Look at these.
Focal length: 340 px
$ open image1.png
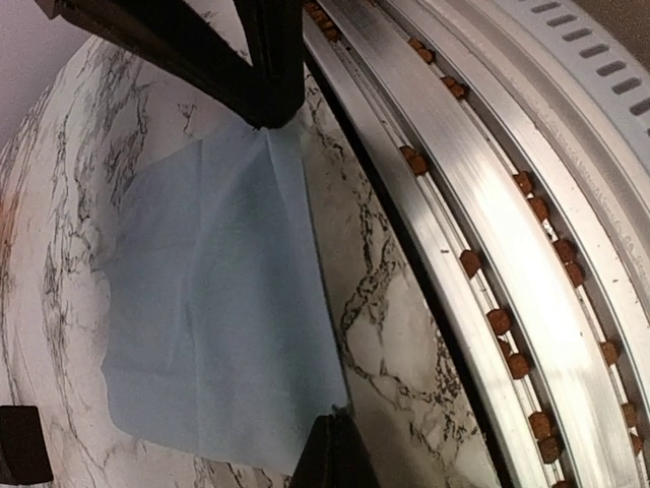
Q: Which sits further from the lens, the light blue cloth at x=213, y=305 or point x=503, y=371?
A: the light blue cloth at x=213, y=305
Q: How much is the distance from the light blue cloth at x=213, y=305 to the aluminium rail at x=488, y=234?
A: approx. 9.8 centimetres
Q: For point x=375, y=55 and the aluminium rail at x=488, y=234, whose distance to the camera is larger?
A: point x=375, y=55
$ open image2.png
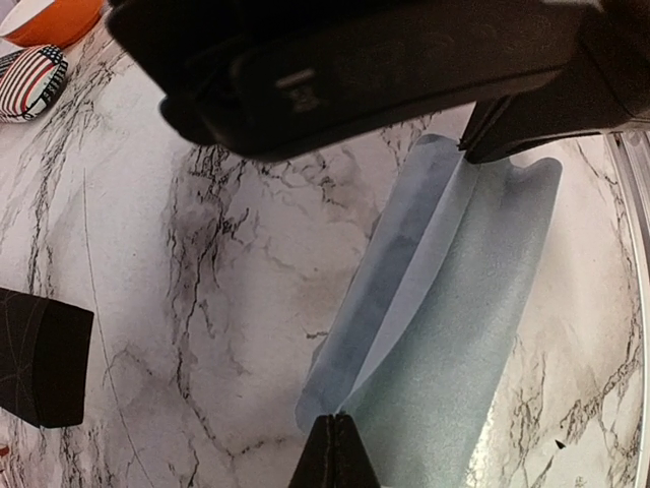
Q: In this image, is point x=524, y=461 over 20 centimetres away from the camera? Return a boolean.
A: false
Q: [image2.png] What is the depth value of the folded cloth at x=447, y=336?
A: approx. 11.5 centimetres
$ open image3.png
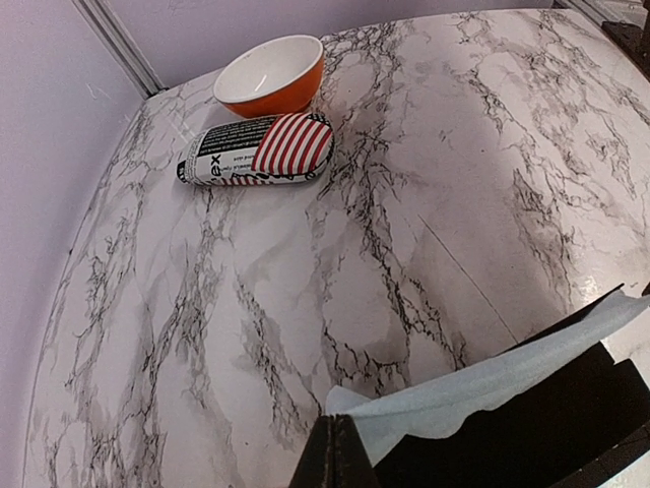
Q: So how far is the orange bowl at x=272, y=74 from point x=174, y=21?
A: approx. 29.2 centimetres
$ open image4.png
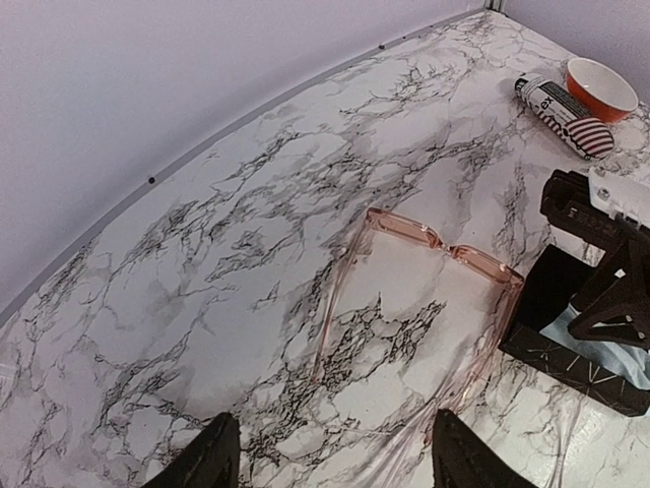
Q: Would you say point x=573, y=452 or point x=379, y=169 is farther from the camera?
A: point x=379, y=169
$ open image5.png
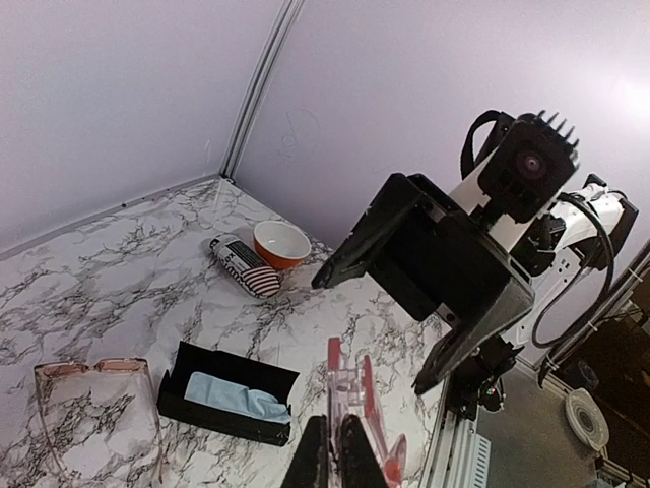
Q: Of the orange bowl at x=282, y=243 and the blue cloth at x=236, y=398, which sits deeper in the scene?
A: the orange bowl
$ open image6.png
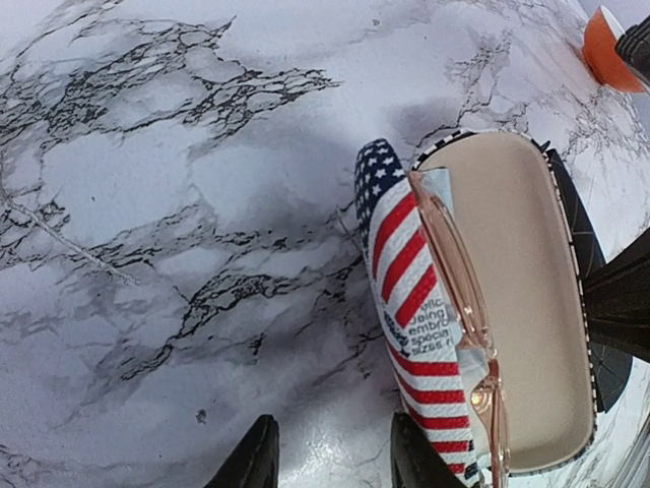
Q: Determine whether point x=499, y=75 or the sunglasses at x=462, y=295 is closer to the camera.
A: the sunglasses at x=462, y=295
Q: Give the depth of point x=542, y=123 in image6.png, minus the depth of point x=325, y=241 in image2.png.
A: 7.1 centimetres
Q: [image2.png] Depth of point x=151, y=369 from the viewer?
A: approx. 12.2 centimetres
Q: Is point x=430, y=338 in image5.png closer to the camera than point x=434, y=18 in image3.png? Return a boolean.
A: false
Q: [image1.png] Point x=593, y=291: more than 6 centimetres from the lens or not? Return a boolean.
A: true
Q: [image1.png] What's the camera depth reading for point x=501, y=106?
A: approx. 10.7 centimetres
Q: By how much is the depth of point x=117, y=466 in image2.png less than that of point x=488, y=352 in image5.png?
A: 44.3 centimetres
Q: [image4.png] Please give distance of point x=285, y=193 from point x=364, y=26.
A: approx. 31.4 centimetres
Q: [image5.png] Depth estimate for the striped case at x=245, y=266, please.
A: approx. 57.6 centimetres
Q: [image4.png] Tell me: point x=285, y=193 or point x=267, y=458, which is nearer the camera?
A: point x=267, y=458
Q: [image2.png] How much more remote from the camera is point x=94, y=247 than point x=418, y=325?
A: approx. 2.5 centimetres
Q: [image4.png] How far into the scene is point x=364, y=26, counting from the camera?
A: approx. 44.8 centimetres
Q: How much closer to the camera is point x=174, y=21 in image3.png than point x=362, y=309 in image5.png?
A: 23.8 centimetres
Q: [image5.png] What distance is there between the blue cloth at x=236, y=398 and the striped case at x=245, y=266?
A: approx. 23.9 centimetres
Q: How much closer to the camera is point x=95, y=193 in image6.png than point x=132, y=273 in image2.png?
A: 3.8 centimetres
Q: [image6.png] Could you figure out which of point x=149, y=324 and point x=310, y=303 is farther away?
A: point x=310, y=303
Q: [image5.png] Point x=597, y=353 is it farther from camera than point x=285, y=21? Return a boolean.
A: true
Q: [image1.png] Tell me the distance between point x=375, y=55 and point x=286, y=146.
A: approx. 5.8 centimetres
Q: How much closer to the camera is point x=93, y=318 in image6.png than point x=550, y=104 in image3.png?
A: 15.8 centimetres
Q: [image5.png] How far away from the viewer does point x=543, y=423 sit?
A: approx. 60.9 centimetres
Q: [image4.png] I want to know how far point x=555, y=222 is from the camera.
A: approx. 16.5 centimetres
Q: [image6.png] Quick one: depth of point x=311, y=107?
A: approx. 13.4 centimetres
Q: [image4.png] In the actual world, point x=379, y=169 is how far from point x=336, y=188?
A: approx. 5.1 centimetres
